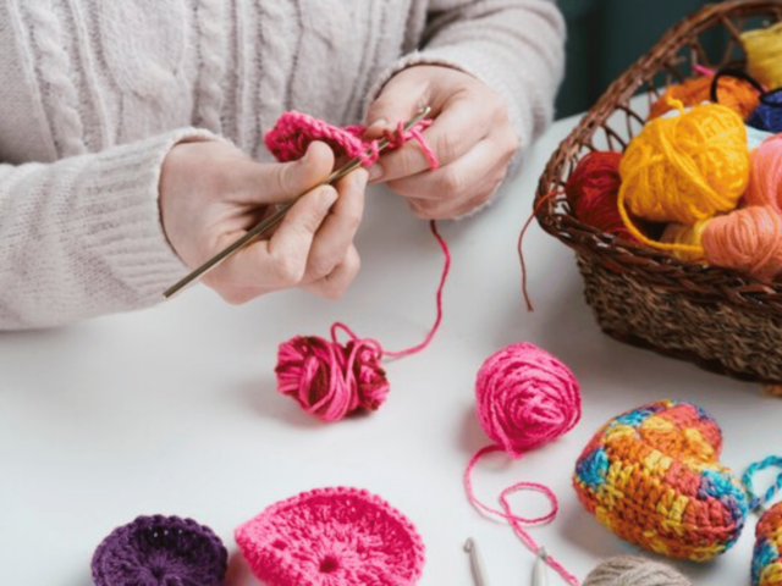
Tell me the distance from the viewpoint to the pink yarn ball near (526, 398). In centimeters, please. 100.5 cm.
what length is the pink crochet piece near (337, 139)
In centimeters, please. 10.2 cm.
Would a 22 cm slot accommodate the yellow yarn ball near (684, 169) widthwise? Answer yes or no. Yes.
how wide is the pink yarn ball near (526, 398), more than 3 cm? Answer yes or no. Yes.
